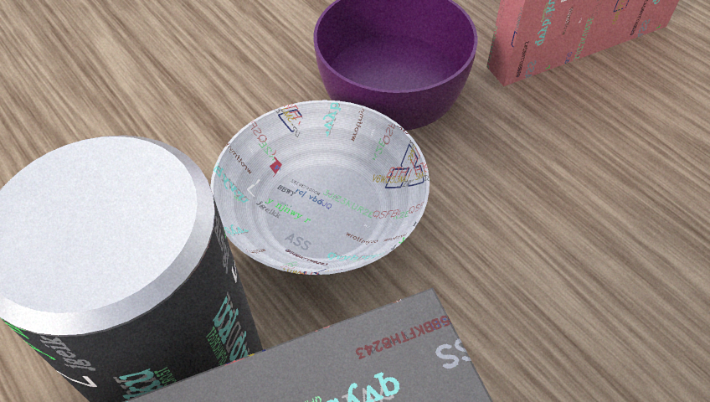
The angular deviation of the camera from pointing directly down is 36°.
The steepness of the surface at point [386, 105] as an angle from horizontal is 85°.
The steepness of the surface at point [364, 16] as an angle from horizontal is 81°.
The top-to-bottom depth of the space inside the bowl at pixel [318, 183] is 2.5 cm.
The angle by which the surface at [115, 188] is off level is 0°.
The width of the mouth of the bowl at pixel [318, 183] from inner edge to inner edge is 9.8 cm.
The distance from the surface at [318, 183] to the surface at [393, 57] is 10.7 cm.
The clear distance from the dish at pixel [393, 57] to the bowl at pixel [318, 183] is 0.9 cm.
